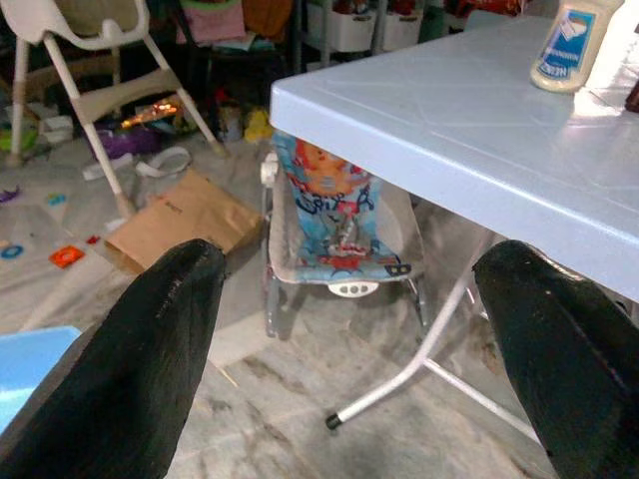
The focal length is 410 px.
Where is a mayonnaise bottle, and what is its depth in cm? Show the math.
Position in the image: (562, 67)
Endpoints: (550, 29), (597, 51)
Size in pixels = √((597 - 550)² + (51 - 29)²) = 52 px
Actual size ≈ 5.5 cm
Distance = focal length × actual size / size in pixels = 410 × 5.5 / 52 = 43.4 cm
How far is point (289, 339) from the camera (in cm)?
101.8
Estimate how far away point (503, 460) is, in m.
0.841
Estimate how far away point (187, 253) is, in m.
0.085
